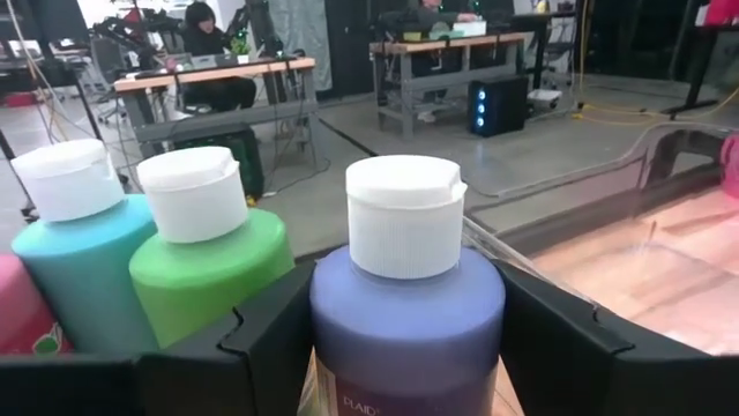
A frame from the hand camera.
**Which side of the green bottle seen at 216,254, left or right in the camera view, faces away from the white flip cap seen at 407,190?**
Left.

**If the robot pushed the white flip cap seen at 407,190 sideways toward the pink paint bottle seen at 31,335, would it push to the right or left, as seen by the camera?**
Left.

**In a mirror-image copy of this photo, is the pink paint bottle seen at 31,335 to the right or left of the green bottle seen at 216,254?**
Right.

